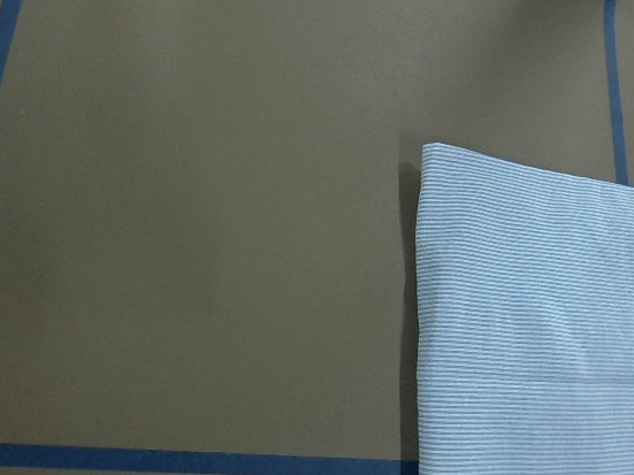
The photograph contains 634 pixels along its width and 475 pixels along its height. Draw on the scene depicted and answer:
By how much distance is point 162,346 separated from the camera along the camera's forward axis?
268 millimetres

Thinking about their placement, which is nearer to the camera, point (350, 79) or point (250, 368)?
point (250, 368)

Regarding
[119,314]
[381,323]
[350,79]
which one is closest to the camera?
[119,314]

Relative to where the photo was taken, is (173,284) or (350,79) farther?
(350,79)

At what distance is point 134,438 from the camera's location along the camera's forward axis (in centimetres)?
25.5

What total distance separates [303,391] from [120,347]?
0.311 ft

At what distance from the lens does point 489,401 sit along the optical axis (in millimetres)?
302

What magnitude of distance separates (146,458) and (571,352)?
246mm

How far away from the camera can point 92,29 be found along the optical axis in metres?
0.299

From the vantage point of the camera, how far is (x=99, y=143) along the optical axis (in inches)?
11.20

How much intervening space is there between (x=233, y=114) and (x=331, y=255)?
0.099 m

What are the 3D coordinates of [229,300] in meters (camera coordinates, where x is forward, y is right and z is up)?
(0.282, -0.046, -0.033)

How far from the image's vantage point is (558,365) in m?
0.319

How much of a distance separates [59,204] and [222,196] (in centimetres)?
8.3

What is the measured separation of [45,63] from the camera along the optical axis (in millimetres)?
287

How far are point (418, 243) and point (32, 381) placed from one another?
0.700ft

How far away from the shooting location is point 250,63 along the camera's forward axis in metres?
0.318

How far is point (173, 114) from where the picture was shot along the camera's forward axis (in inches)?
11.76

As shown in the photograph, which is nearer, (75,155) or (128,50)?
(75,155)

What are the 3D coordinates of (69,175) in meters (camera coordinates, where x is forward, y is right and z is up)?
(0.277, -0.128, 0.032)

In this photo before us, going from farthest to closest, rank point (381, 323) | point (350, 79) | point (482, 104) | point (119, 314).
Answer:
point (482, 104), point (350, 79), point (381, 323), point (119, 314)

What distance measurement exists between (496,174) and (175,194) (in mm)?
199

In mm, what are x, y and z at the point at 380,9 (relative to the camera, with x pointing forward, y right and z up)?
(352, 42, 150)
